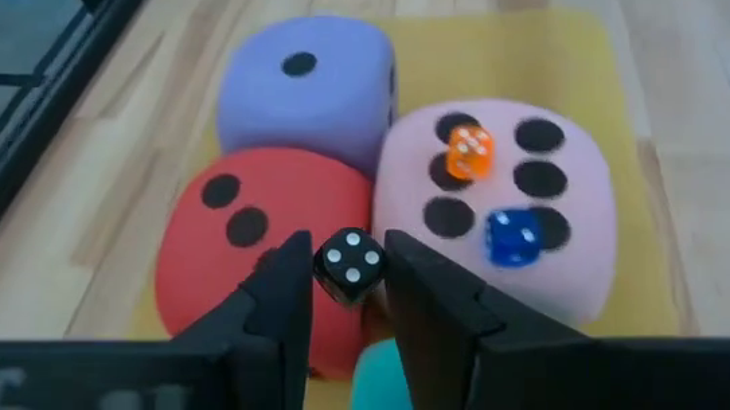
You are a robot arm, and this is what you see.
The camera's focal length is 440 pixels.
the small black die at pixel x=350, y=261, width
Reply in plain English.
A grasp on the small black die at pixel x=350, y=261 requires a jaw opening of about 0.6 in.

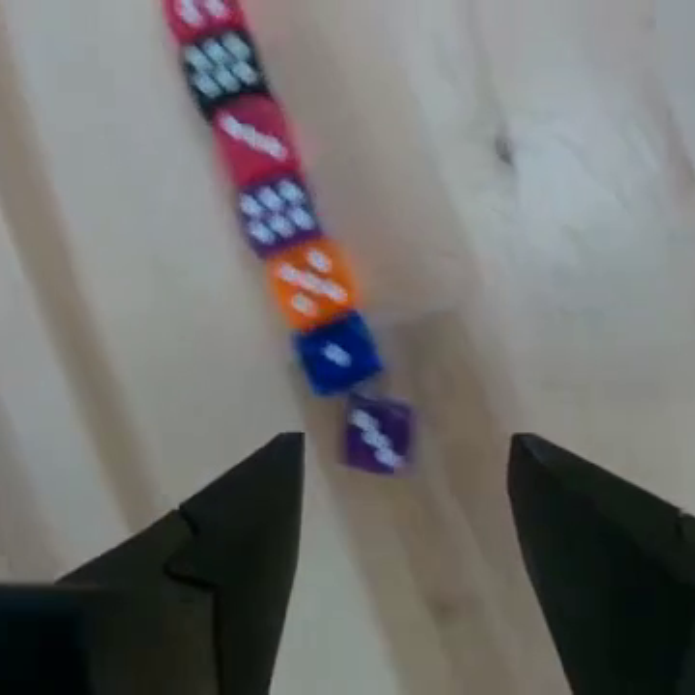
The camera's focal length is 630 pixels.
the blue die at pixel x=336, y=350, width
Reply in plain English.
A grasp on the blue die at pixel x=336, y=350 requires a jaw opening of about 0.5 in.

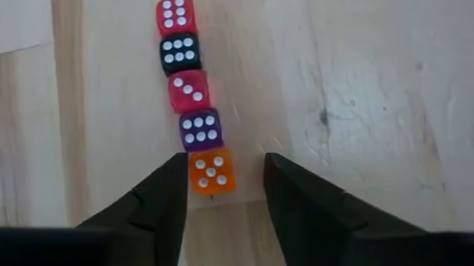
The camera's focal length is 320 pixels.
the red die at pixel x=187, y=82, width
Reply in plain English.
A grasp on the red die at pixel x=187, y=82 requires a jaw opening of about 0.5 in.

